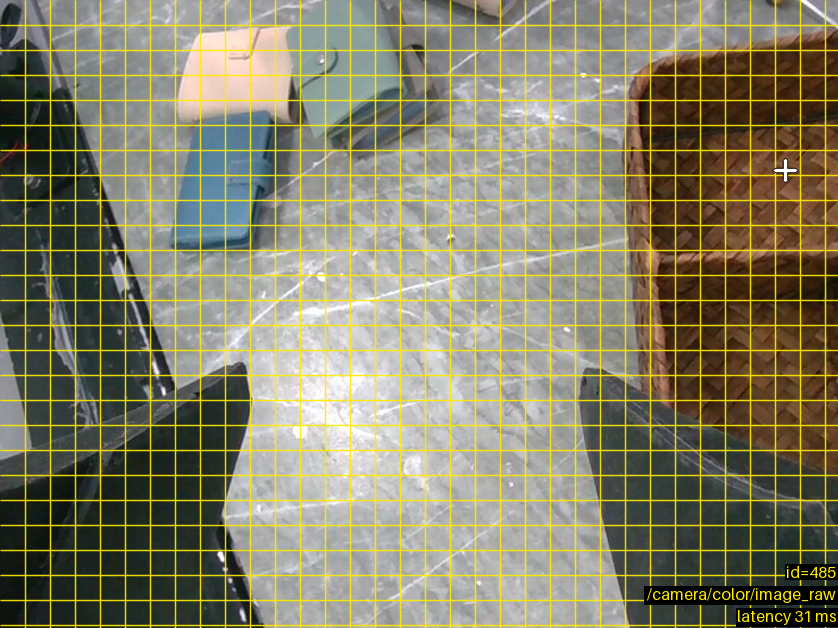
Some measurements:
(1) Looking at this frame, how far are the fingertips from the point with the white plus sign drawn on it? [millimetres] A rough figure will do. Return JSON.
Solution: {"estimate_mm": 295}
